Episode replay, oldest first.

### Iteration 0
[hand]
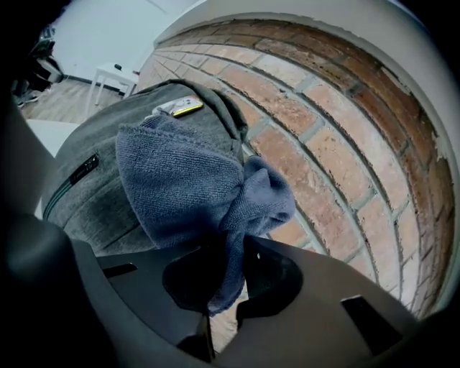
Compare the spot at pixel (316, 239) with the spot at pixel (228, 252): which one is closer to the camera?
the spot at pixel (228, 252)
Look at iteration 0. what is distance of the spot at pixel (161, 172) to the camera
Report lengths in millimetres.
67 mm
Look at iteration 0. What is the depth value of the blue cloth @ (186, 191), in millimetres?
75 mm

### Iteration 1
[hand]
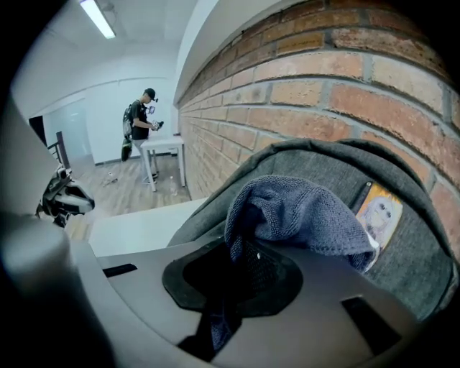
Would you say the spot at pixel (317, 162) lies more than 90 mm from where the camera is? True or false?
true
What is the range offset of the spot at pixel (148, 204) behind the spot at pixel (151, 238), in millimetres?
1047 mm
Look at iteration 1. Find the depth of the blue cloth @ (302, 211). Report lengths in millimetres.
80 mm
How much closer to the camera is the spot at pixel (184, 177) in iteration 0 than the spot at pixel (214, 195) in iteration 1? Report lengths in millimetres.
77 mm
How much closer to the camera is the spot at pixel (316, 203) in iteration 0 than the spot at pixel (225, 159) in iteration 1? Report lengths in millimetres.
285 mm
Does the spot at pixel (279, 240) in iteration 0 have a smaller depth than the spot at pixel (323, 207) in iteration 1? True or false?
false
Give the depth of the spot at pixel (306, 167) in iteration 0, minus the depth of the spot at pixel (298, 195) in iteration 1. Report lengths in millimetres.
46 mm
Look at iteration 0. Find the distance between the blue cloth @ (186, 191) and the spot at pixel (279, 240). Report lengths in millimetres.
145 mm
